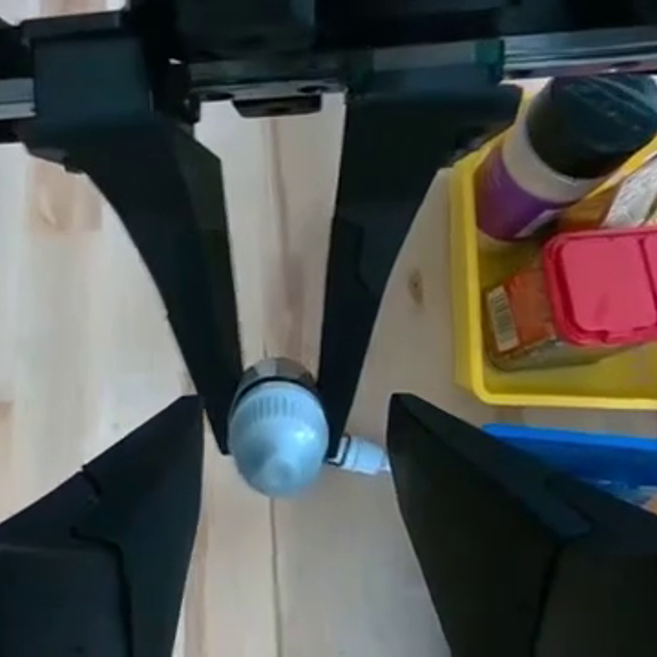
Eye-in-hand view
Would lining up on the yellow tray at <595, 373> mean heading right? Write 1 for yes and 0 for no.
1
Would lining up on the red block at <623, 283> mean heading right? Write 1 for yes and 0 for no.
1
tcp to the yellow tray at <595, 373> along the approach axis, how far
18.1 centimetres
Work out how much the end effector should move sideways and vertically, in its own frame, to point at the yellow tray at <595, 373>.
right by 16.6 centimetres, then down by 7.3 centimetres
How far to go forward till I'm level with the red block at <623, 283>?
13.2 centimetres
